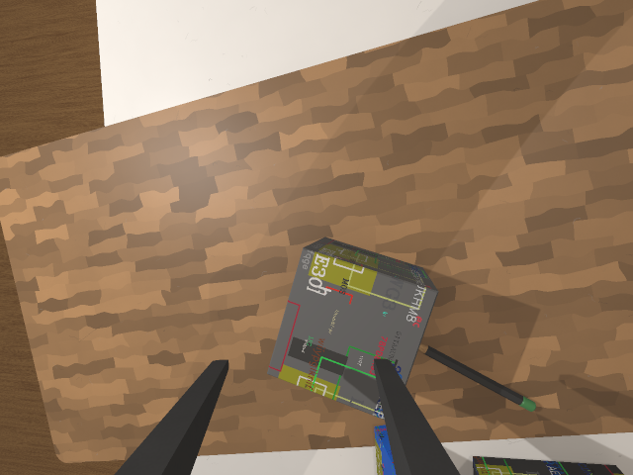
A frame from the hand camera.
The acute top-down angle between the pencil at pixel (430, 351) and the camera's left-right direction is 26 deg.
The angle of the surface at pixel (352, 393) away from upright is 90 deg.
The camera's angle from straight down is 12 deg.
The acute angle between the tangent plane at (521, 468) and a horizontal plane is 90 deg.
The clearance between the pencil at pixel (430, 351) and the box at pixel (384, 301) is 5 millimeters.
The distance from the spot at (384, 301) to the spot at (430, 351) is 95 millimeters.
